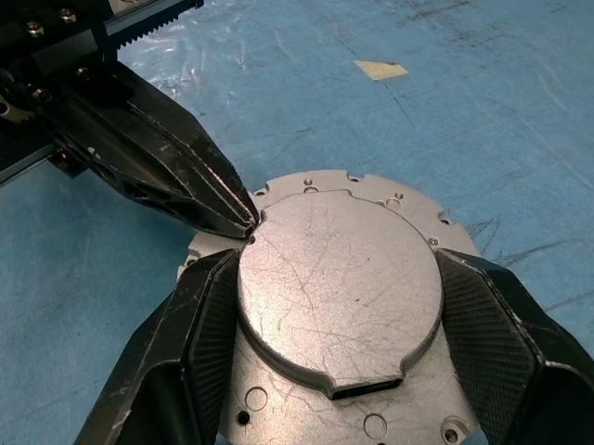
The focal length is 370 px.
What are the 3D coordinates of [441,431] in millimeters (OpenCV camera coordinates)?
(32, 44, 77)

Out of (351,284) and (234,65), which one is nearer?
(351,284)

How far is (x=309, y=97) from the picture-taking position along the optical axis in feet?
0.71

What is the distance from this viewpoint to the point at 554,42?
0.777 ft

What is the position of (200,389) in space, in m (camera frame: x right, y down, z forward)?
(-0.016, 0.030, 0.065)

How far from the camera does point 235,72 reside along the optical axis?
0.773 ft

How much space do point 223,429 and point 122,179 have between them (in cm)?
7.1

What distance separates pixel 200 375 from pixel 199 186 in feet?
0.17

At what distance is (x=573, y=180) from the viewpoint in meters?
0.17

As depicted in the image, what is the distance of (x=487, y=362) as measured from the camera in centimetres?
7.2

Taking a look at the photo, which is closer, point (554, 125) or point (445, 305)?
point (445, 305)

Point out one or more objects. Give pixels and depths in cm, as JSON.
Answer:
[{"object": "lid", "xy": [340, 292], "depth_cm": 8.9}]

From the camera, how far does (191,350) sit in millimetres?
64

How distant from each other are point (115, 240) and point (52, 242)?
1.06 inches

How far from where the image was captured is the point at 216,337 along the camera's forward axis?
76mm

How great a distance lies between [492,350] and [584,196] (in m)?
0.14

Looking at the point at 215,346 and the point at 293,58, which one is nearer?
the point at 215,346

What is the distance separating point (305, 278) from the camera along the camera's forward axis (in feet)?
0.30
